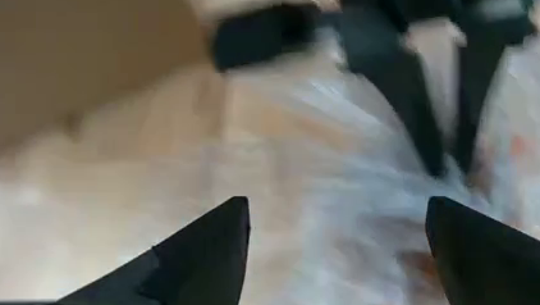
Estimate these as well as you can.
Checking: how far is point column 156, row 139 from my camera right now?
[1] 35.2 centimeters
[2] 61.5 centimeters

[1] 35.2 centimeters

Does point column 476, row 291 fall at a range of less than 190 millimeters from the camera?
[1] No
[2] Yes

[2] Yes

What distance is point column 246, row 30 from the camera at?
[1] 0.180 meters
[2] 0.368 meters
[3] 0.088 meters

[1] 0.180 meters

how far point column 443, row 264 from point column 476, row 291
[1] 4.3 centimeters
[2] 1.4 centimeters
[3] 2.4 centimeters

[2] 1.4 centimeters

